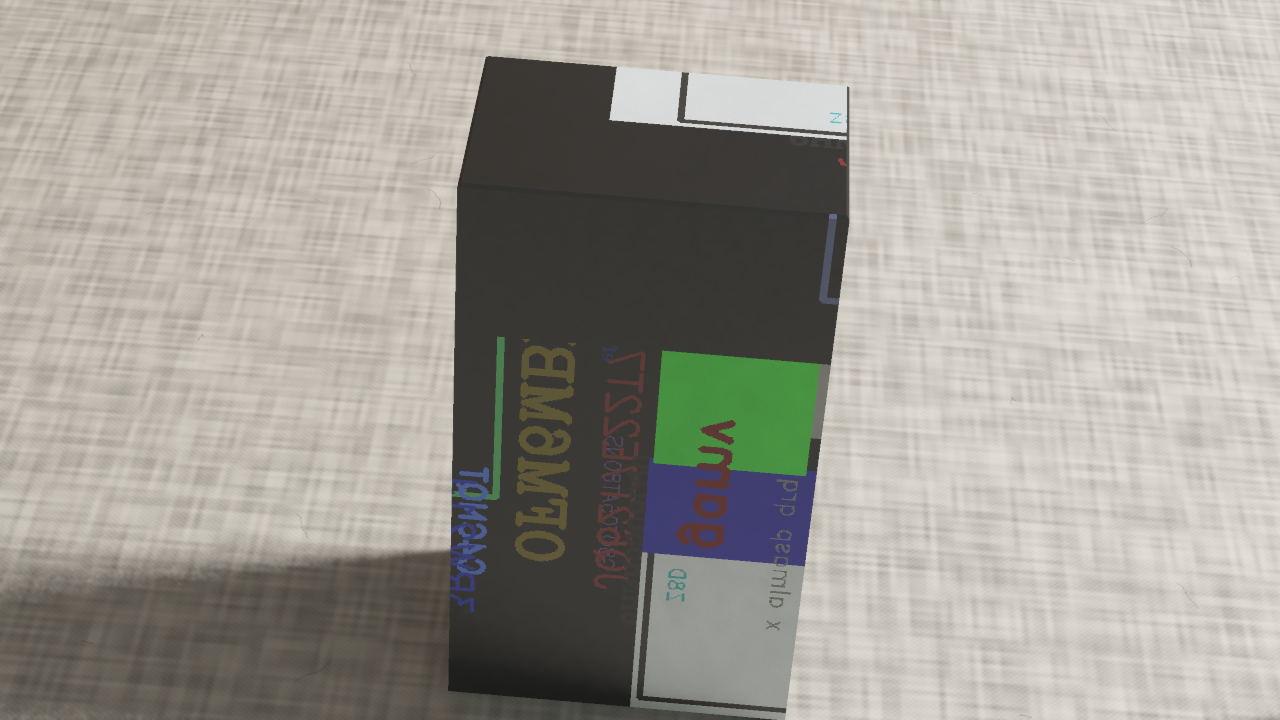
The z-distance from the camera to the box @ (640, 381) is 628 millimeters.
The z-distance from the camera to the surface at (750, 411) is 631 millimeters.
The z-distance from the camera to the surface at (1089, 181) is 916 millimeters.
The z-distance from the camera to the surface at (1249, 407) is 817 millimeters.
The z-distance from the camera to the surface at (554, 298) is 615 millimeters.
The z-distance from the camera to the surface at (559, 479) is 648 millimeters.
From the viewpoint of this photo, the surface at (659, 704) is 694 millimeters away.
